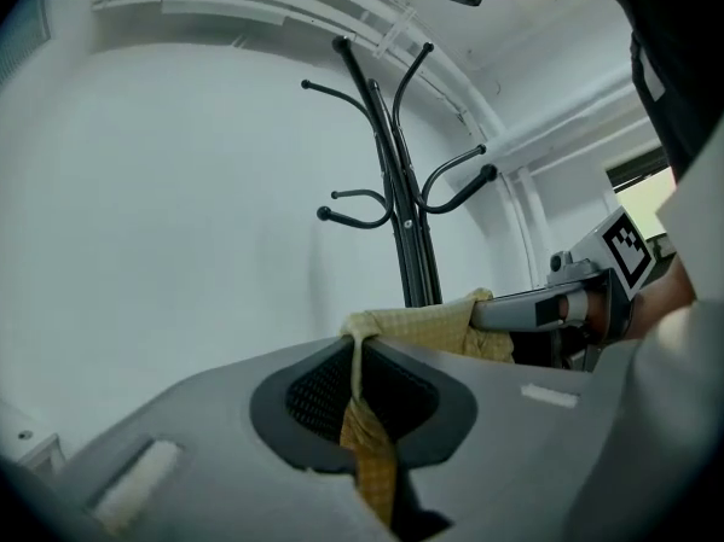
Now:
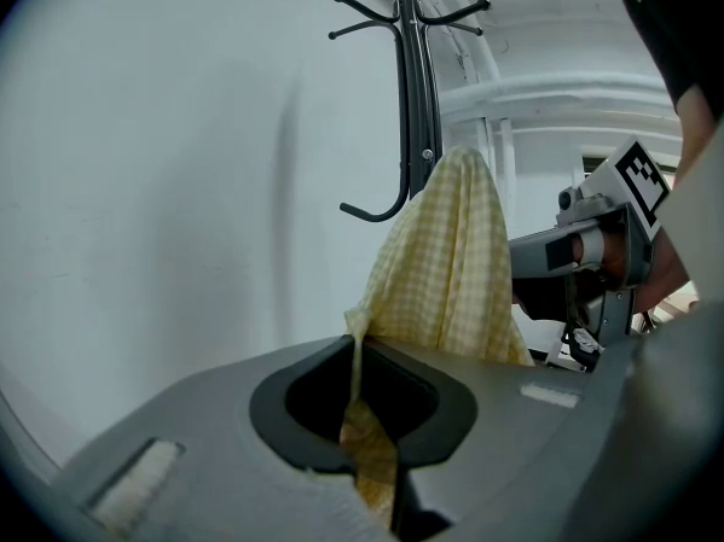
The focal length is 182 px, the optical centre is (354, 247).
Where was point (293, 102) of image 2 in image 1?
[316, 246]
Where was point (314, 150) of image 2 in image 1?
[344, 285]
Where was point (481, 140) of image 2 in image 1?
[504, 196]
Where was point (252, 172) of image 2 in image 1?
[292, 325]
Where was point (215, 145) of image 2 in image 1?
[257, 309]
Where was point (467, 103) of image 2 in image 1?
[479, 166]
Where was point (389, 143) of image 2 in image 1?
hidden
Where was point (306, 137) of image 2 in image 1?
[334, 276]
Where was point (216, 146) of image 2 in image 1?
[259, 310]
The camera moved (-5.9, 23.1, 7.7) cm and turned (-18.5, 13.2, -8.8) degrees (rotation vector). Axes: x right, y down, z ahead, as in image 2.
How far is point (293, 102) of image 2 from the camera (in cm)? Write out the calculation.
Same point in image 1: (316, 246)
Lens distortion: too large to triangulate
Depth by eye ≈ 46.9 cm
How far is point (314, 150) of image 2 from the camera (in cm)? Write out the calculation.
Same point in image 1: (344, 285)
Lens distortion: too large to triangulate
Depth by eye ≈ 54.9 cm
